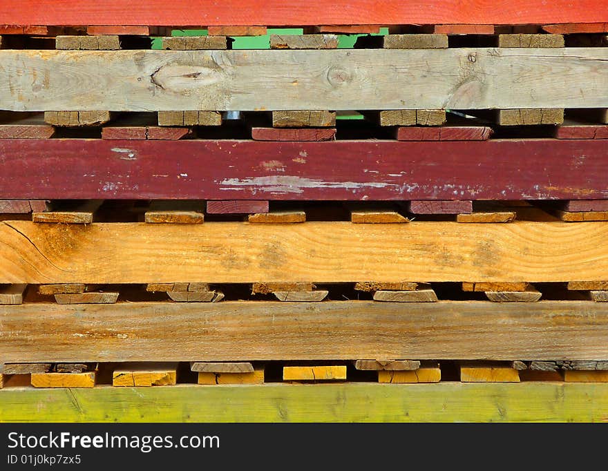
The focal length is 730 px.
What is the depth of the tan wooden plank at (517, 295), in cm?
360.5
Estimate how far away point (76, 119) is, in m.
3.40
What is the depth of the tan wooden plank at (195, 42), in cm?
335.7
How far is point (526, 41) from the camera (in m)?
3.40
